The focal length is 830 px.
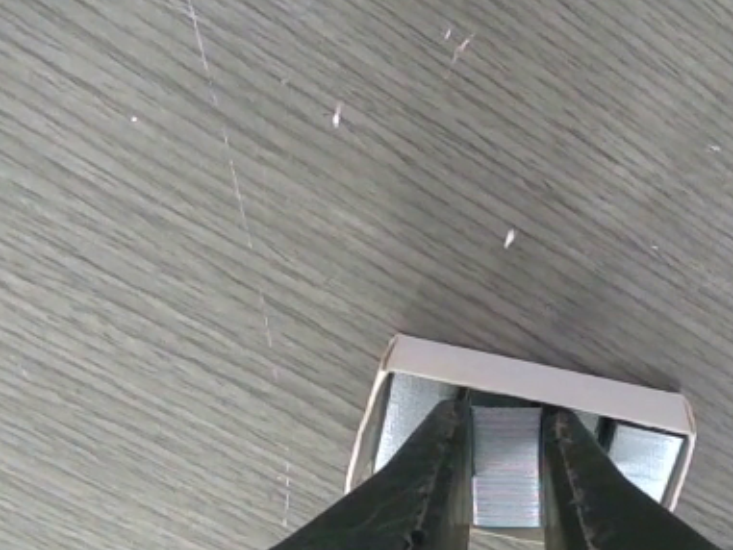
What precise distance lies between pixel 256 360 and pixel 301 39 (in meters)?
0.058

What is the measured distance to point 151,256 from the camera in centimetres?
15.5

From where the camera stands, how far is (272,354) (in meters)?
0.158

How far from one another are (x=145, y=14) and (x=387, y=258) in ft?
0.174

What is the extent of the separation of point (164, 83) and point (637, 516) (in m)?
0.100

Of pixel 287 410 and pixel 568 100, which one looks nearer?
pixel 568 100

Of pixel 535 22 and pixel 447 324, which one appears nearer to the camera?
pixel 535 22

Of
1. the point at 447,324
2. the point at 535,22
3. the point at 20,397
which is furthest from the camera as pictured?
the point at 20,397

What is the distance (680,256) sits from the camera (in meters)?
0.137

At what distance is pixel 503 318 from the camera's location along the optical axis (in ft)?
0.482

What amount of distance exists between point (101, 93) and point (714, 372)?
0.115 metres

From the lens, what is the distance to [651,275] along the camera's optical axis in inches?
5.48

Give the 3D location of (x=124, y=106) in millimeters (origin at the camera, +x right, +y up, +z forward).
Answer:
(-38, 27, 145)

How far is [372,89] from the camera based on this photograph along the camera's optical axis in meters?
0.136

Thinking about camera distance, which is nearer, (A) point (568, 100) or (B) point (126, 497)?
(A) point (568, 100)

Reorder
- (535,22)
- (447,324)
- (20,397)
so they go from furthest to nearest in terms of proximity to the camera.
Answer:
1. (20,397)
2. (447,324)
3. (535,22)

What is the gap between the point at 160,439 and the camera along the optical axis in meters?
0.169

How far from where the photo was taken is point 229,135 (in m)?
0.144

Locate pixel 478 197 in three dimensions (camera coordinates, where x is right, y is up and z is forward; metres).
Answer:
(0.019, 0.013, 0.140)

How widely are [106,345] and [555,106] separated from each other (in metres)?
0.092

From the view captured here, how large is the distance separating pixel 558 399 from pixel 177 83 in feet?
0.267

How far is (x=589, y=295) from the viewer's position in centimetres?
14.3

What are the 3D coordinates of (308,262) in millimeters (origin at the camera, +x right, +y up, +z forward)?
(-9, 2, 150)
